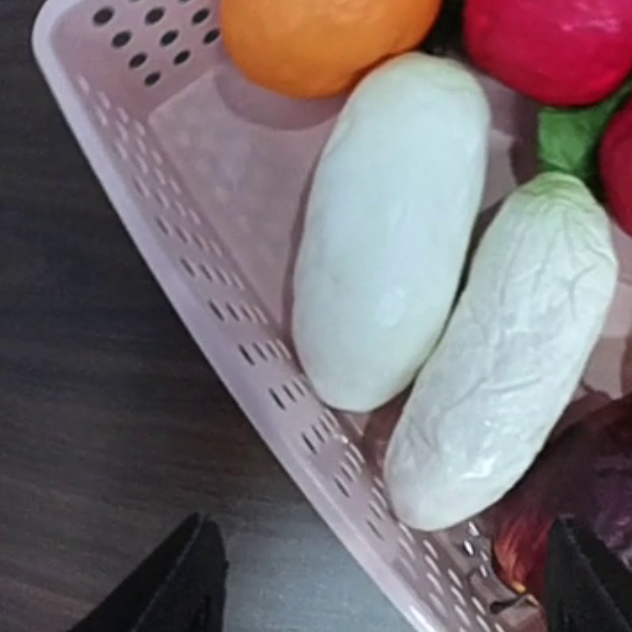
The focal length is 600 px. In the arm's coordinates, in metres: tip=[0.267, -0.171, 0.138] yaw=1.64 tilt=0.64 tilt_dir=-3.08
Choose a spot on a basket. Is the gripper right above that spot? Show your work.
Basket: at (202, 158)
Spot straight below the gripper: (381, 469)
Offset right in the picture: about -0.074 m
Offset up in the picture: about 0.114 m
Picture right, in the arm's axes = (cos(yaw), sin(yaw)) = (cos(1.64), sin(1.64)) = (-0.069, 0.998)
Picture up, in the arm's axes = (-sin(yaw), cos(yaw)) = (-0.998, -0.069)
Move = offset right * picture right + offset up * picture up = -0.074 * (-0.069, 0.998) + 0.114 * (-0.998, -0.069) = (-0.109, -0.082) m
New position = tip + move = (0.267, -0.171) + (-0.109, -0.082) = (0.158, -0.253) m
Length of the move = sqrt((-0.109)^2 + (-0.082)^2) = 0.136 m
Lined up (within 0.02 m)? 0.136 >= 0.02, so no
